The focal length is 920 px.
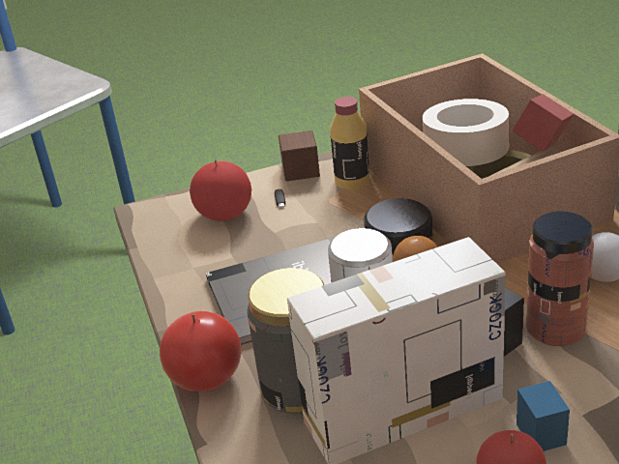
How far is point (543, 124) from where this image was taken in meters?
1.111

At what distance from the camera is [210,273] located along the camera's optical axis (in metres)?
1.124

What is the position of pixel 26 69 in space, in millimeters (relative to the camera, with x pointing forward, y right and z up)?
(2192, -668, 385)

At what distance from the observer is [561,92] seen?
9.298 feet

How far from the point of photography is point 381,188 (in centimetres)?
126.8

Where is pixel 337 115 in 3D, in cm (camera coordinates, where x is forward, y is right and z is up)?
(122.8, 3.7, 15.6)

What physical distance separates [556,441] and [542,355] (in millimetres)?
128

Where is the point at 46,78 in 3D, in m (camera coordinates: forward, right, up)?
(2.133, -0.604, 0.353)

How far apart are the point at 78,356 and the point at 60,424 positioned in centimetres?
20.3

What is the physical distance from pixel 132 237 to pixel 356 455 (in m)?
0.495

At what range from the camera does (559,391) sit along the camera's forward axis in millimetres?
917

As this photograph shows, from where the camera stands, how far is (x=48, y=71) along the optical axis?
216.9 centimetres

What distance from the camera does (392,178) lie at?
49.10 inches

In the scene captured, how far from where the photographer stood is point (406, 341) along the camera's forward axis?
2.700 feet

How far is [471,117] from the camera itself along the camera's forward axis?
4.117 ft

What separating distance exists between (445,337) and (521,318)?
0.503 feet

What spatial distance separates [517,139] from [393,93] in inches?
7.37
